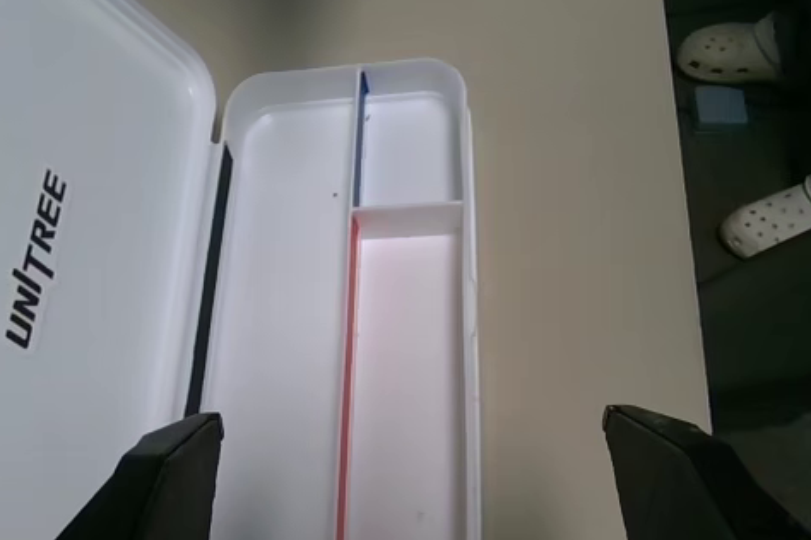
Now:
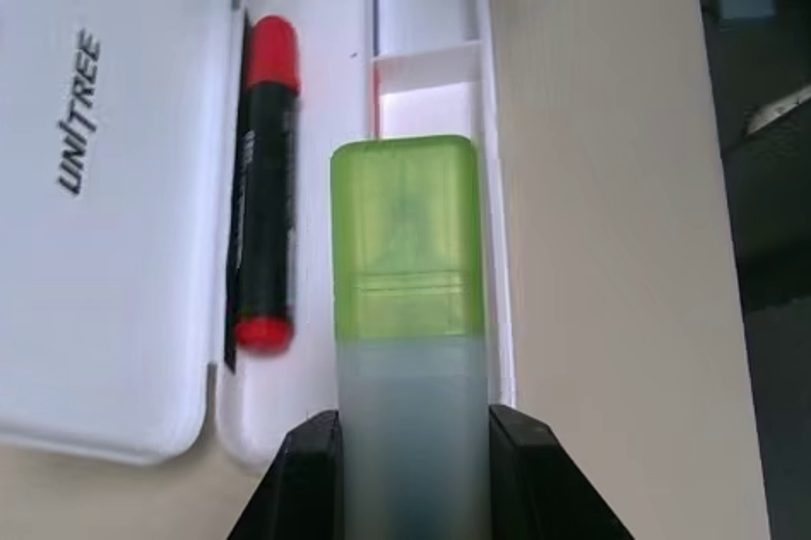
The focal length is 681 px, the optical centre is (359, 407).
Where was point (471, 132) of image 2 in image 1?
[449, 286]
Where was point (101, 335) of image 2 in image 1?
[37, 505]
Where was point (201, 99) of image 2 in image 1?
[172, 232]
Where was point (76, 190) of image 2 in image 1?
[24, 344]
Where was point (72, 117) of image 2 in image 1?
[28, 263]
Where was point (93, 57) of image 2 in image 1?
[57, 198]
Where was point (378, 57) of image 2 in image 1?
[359, 206]
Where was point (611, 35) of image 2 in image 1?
[594, 197]
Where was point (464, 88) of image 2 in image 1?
[444, 241]
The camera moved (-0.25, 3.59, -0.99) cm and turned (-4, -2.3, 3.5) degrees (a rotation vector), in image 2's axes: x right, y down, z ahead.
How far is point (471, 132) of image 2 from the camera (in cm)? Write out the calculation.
In image 1: (449, 286)
Lens distortion: small
Corrected for the turn = (449, 286) rotated by (4, 2.3, -3.5) degrees = (469, 229)
Disparity in y = 229 - 132 = 97 px
Pixels from centre = 229 - 407 = -178 px
Depth = (focal length * move down - pixels from centre * move ahead) / disparity = (681 * 3.59 - (-178) * (-0.99)) / 97 = (2444.79 - 176.22) / 97 = 2268.57 / 97 = 23.4 cm
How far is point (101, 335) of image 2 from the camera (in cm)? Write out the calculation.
In image 1: (37, 505)
Lens distortion: small
Corrected for the turn = (37, 505) rotated by (4, 2.3, -3.5) degrees = (77, 474)
Disparity in y = 474 - 335 = 139 px
Pixels from centre = 474 - 407 = 67 px
Depth = (focal length * move down - pixels from centre * move ahead) / disparity = (681 * 3.59 - 67 * (-0.99)) / 139 = (2444.79 - (-66.33)) / 139 = 2511.12 / 139 = 18.1 cm
